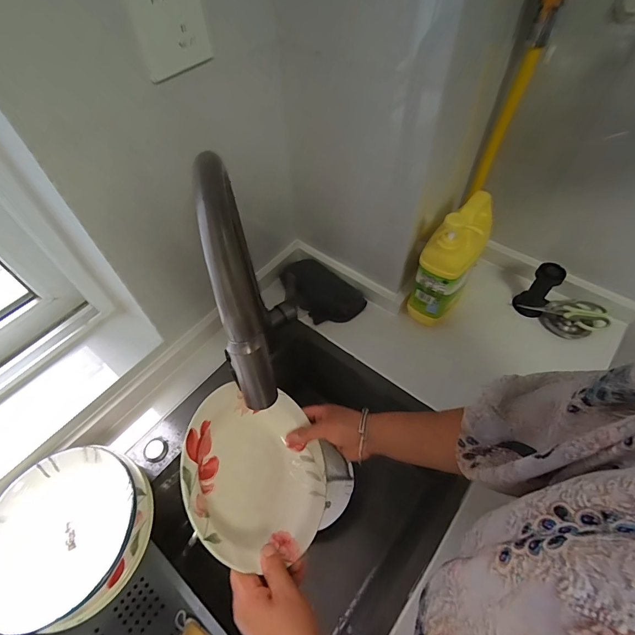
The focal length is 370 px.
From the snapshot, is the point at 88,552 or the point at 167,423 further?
the point at 167,423

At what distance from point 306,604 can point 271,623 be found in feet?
0.12

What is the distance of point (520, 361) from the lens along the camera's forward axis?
2.313 feet

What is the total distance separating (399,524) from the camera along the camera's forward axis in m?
0.78

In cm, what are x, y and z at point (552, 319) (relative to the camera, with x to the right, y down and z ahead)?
(43.6, 0.4, 69.8)

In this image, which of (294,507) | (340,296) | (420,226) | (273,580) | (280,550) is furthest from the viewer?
(340,296)

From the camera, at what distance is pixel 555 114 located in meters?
0.57

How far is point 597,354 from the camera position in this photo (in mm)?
658

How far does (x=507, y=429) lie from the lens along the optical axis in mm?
394

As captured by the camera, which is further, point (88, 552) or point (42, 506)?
point (42, 506)

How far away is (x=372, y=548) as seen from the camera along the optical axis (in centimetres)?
75.7

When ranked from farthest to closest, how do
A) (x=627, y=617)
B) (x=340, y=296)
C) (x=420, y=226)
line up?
1. (x=340, y=296)
2. (x=420, y=226)
3. (x=627, y=617)

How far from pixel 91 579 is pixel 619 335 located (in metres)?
0.87

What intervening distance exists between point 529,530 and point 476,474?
12.3 centimetres

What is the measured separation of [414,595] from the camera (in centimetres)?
47.8

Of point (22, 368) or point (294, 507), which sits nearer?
point (294, 507)

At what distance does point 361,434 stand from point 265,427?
12.9 cm

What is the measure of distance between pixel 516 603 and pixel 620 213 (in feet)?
2.15

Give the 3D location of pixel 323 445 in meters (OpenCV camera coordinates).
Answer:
(0.007, 0.181, 0.519)

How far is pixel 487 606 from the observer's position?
27.5 centimetres

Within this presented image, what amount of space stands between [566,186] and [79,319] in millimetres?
885

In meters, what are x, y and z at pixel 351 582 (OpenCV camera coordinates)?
(0.066, 0.519, 0.721)

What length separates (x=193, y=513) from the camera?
0.36 m
